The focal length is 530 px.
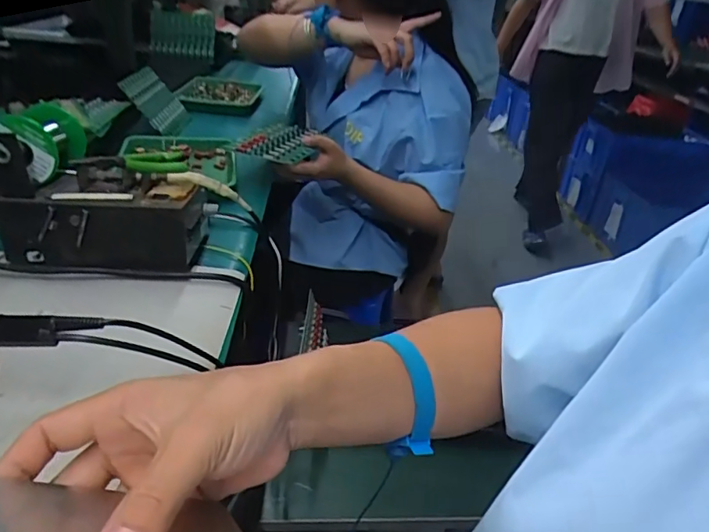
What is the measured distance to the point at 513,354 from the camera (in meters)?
0.357

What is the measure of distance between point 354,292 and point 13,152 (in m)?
0.696

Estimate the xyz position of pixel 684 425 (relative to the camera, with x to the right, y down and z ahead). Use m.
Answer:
(0.144, 0.070, 0.234)

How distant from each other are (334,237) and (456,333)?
2.096 ft

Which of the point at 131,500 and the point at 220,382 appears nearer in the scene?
the point at 131,500

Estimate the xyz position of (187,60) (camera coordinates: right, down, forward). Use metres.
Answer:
(-0.414, -0.510, 1.330)

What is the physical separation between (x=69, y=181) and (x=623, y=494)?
1.765ft

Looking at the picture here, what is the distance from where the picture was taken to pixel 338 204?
1017 millimetres

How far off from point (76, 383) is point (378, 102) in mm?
644

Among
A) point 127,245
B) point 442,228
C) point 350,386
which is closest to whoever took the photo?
point 350,386

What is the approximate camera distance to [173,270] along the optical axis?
21.39 inches

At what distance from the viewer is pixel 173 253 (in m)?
0.534

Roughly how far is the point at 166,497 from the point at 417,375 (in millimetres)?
183

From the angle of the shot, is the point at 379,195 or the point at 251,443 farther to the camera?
the point at 379,195

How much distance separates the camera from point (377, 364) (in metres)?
0.336

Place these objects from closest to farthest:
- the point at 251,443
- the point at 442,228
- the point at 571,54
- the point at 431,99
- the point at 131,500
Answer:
the point at 131,500 → the point at 251,443 → the point at 431,99 → the point at 442,228 → the point at 571,54

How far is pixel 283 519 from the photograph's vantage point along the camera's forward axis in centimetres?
63.1

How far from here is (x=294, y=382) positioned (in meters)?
0.288

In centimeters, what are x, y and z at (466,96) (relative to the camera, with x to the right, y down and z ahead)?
(19.4, -29.4, 92.8)

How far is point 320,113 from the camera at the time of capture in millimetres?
1009

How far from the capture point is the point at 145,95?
99.7cm

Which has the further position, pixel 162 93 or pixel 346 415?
pixel 162 93

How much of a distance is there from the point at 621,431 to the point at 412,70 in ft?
2.272
